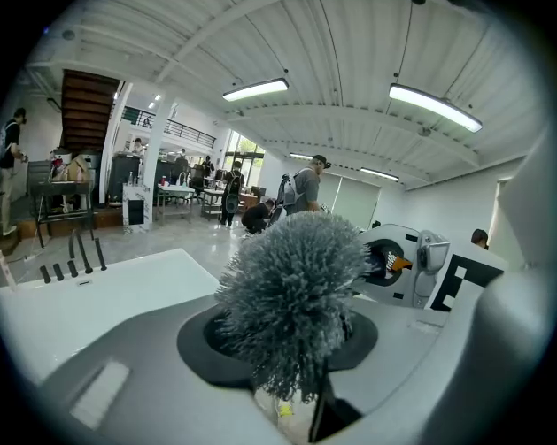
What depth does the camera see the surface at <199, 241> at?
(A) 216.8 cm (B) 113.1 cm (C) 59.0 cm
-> A
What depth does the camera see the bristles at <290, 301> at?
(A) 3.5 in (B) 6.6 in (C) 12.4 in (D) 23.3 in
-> A
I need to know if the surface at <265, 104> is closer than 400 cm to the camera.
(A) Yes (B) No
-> A
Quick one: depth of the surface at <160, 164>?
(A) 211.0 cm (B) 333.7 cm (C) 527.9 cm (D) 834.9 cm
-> A
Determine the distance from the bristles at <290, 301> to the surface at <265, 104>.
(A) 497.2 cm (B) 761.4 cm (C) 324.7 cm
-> C
